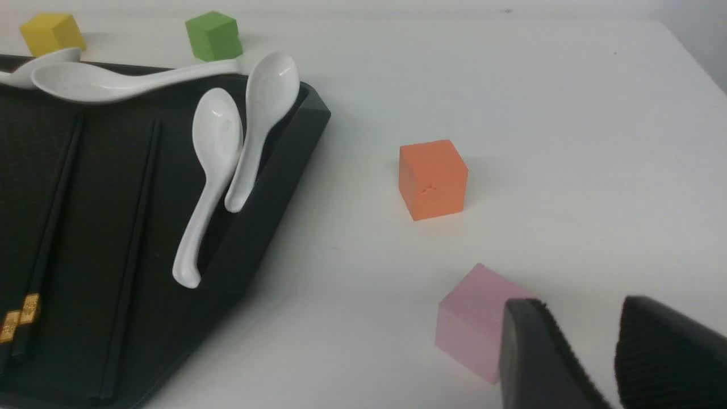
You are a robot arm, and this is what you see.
i need the depth for the point at (x=79, y=221)
Give it in m. Return JSON.
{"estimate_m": 0.327}
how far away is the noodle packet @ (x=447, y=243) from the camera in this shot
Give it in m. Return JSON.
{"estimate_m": null}
How far away from the viewer does the pink cube sit in m? Return JSON.
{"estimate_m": 0.227}
Point to the tray, then give the depth in m. Return JSON.
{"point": [96, 170], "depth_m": 0.363}
